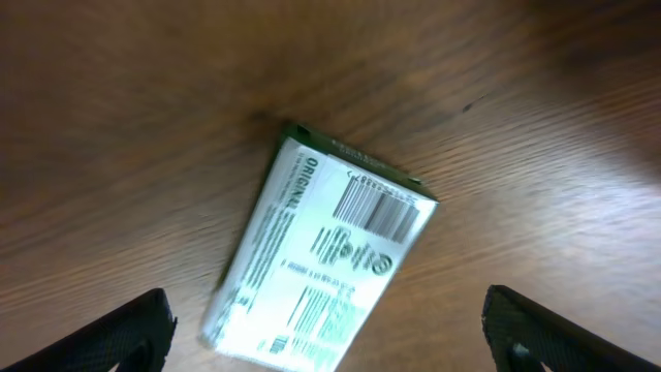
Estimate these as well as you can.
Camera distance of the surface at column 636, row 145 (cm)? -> 13.1 cm.
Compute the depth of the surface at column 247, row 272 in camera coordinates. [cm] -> 11.7 cm.
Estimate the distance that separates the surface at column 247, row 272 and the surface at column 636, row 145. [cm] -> 15.7 cm.
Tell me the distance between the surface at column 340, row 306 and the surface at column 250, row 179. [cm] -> 6.1 cm.
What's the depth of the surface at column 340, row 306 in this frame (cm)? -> 12.3 cm.
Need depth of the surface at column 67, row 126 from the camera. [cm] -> 12.9 cm.
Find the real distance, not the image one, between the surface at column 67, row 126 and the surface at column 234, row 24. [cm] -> 7.7 cm.
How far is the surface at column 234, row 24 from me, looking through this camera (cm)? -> 11.6 cm.
